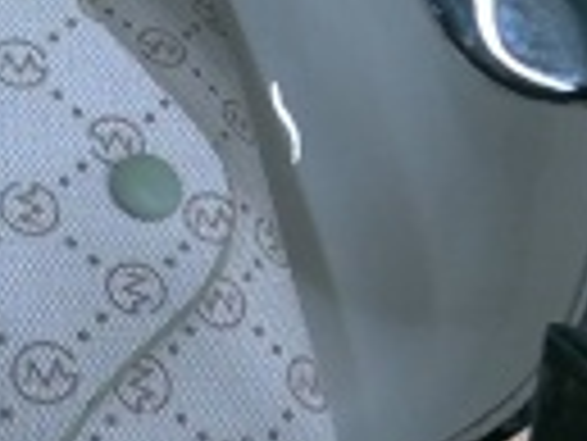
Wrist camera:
Would the point at (97,411) be farther from the viewpoint than the point at (184,161)? (yes/no)
No
Can you estimate how far the point at (97,411) is from the patterned key pouch seen at (61,188)? (Unit: cm) Leave out the unit.
3.2
I'm trying to figure out if the point at (329,384) or the point at (2,115) is closer to the camera. Which?
point at (2,115)
What depth would a depth sensor at the camera report for the patterned key pouch seen at (61,188)? (Unit: cm) Leave out the unit.
13.6
How far off is the point at (43,29) from the point at (129,325)? (Unit: cm) Leave out the unit.
4.8
What distance separates the point at (129,325) from the camera? (Unit: cm) Leave out the unit.
12.8
How far back from the lens is the point at (43,29)? (Unit: cm) Leave out the unit.
14.6
